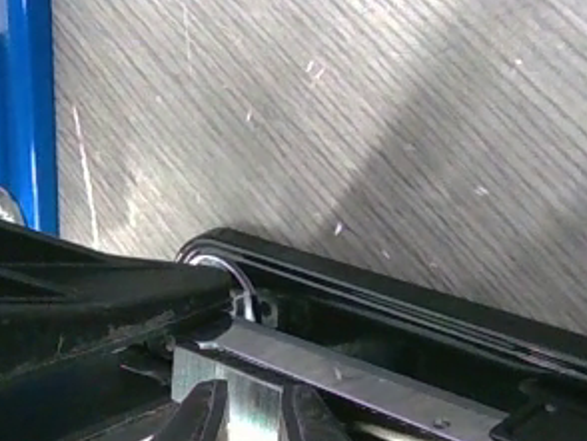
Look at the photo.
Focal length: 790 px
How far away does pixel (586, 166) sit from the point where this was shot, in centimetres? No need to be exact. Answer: 13
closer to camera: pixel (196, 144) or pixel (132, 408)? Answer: pixel (132, 408)
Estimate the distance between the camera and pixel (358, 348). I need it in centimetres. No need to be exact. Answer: 17
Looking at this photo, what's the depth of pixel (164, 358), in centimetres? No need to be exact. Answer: 18
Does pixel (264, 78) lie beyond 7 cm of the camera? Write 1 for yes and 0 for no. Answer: 1
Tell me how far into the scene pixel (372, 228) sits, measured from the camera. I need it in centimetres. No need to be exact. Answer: 17
